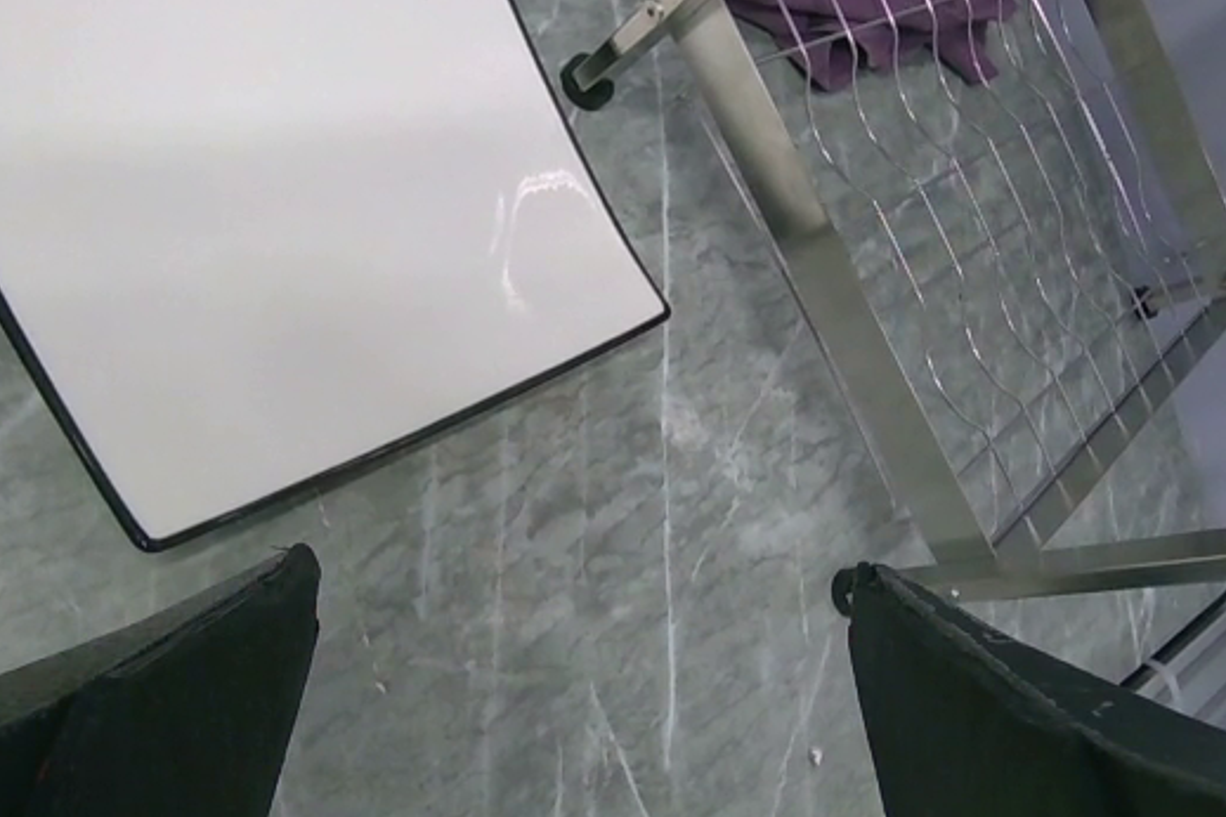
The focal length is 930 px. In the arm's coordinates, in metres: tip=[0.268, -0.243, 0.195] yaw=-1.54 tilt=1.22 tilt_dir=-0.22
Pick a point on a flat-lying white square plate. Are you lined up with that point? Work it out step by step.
Flat-lying white square plate: at (246, 154)
Going straight down, the gripper lands at: (280, 642)
Offset right in the image ≈ -0.032 m
Offset up in the image ≈ 0.158 m
Image right, in the arm's axes = (cos(yaw), sin(yaw)) = (cos(-1.54), sin(-1.54)) = (0.031, -1.000)
Image up, in the arm's axes = (-sin(yaw), cos(yaw)) = (1.000, 0.031)
Move = offset right × image right + offset up × image up = -0.032 × (0.031, -1.000) + 0.158 × (1.000, 0.031) = (0.157, 0.037) m
Target = tip + move = (0.268, -0.243) + (0.157, 0.037) = (0.425, -0.206) m
Distance to move = √(0.157² + 0.037²) = 0.161 m
Lined up (within 0.02 m)? 0.161 ≥ 0.02, so no
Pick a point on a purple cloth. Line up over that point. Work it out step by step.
Purple cloth: at (896, 1)
Going straight down, the gripper lands at: (280, 642)
Offset right in the image ≈ 0.261 m
Offset up in the image ≈ 0.342 m
Image right, in the arm's axes = (cos(yaw), sin(yaw)) = (cos(-1.54), sin(-1.54)) = (0.031, -1.000)
Image up, in the arm's axes = (-sin(yaw), cos(yaw)) = (1.000, 0.031)
Move = offset right × image right + offset up × image up = 0.261 × (0.031, -1.000) + 0.342 × (1.000, 0.031) = (0.350, -0.250) m
Target = tip + move = (0.268, -0.243) + (0.350, -0.250) = (0.618, -0.493) m
Distance to move = √(0.350² + (-0.250)²) = 0.430 m
Already lined up (within 0.02 m)? 0.430 ≥ 0.02, so no
